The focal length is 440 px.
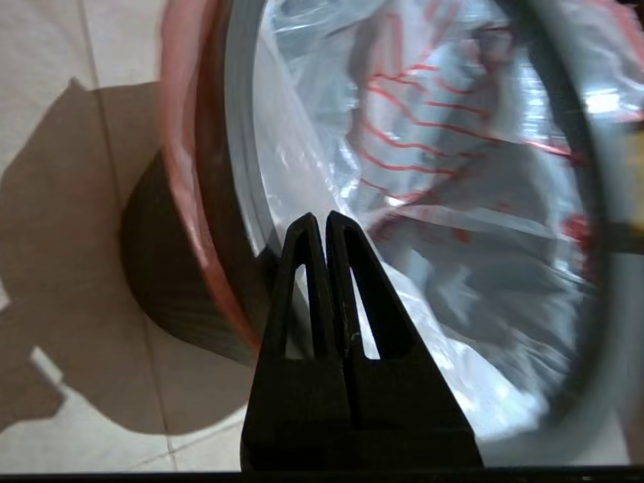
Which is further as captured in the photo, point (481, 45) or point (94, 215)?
point (94, 215)

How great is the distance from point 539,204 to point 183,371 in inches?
12.01

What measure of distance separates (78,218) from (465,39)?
1.050ft

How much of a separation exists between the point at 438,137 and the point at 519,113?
0.150ft

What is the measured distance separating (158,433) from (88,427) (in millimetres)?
57

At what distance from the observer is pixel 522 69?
0.834 ft

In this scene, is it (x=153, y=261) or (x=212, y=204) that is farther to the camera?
(x=153, y=261)

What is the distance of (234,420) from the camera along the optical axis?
0.398 m

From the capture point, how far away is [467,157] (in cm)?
27.5

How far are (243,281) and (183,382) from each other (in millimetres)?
304

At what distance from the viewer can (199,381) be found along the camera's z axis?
383 mm

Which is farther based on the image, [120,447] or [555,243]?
[120,447]

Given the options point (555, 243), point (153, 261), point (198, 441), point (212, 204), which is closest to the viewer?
point (212, 204)

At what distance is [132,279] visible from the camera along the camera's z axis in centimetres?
36.0

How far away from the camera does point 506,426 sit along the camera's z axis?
18.9cm

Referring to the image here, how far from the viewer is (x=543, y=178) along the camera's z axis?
0.243 meters

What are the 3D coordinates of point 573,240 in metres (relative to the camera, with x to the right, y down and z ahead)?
(0.125, 0.000, 0.231)

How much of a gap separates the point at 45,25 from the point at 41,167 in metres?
0.136

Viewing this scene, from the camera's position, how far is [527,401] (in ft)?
0.650

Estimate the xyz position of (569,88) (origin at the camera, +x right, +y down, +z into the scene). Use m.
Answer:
(0.130, -0.081, 0.243)

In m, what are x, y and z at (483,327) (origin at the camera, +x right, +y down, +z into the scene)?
(0.081, 0.044, 0.230)

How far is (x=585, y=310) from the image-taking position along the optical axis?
0.706ft

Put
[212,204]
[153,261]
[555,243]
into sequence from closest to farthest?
[212,204], [555,243], [153,261]
